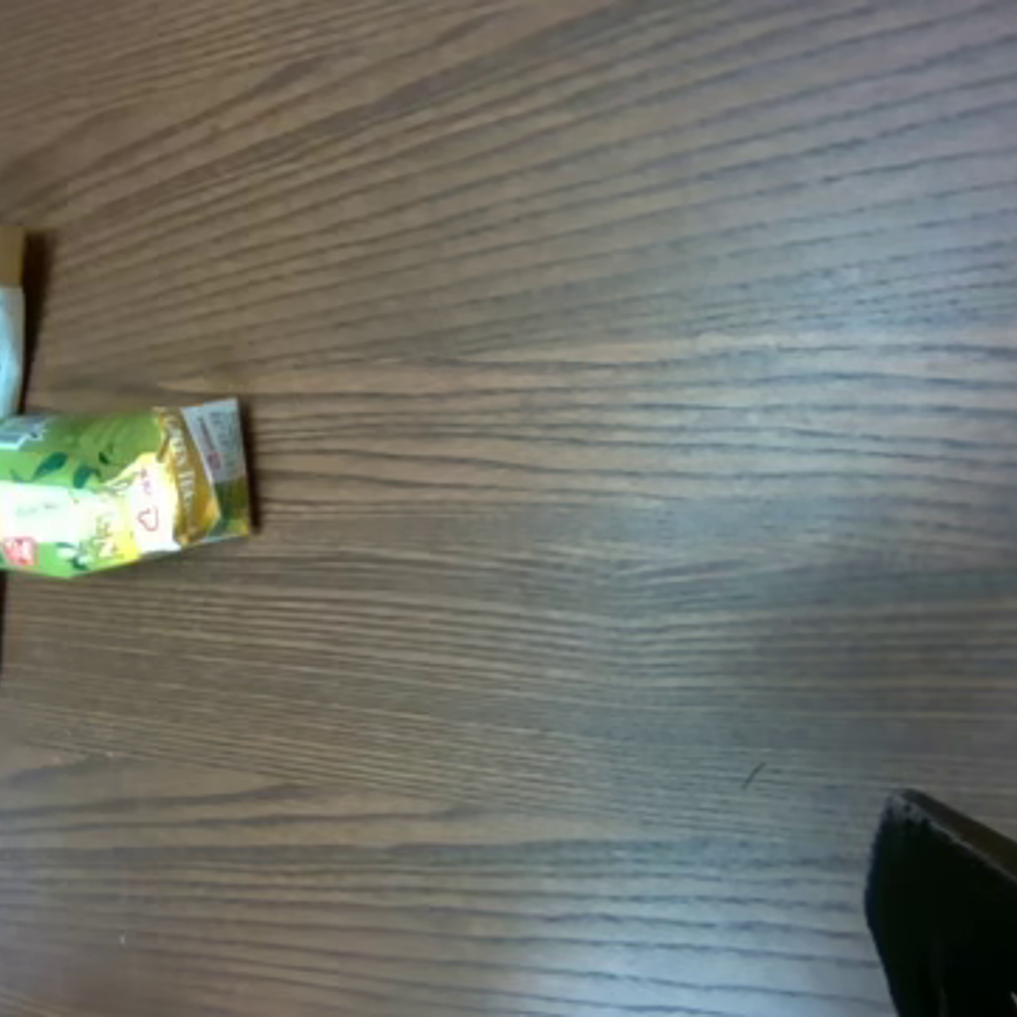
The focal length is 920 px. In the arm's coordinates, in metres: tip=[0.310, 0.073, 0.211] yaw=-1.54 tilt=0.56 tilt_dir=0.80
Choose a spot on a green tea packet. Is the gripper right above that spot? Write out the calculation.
Green tea packet: pixel (80, 492)
Going straight down, the gripper lands at: (694, 588)
Offset right in the image ≈ -0.217 m
Offset up in the image ≈ 0.029 m
Image right, in the arm's axes = (cos(yaw), sin(yaw)) = (cos(-1.54), sin(-1.54)) = (0.031, -1.000)
Image up, in the arm's axes = (-sin(yaw), cos(yaw)) = (1.000, 0.031)
Move = offset right * image right + offset up * image up = -0.217 * (0.031, -1.000) + 0.029 * (1.000, 0.031) = (0.022, 0.218) m
Goal = tip + move = (0.310, 0.073) + (0.022, 0.218) = (0.332, 0.291) m
Length of the move = sqrt(0.022^2 + 0.218^2) = 0.219 m
Lined up (within 0.02 m)? 0.219 >= 0.02, so no
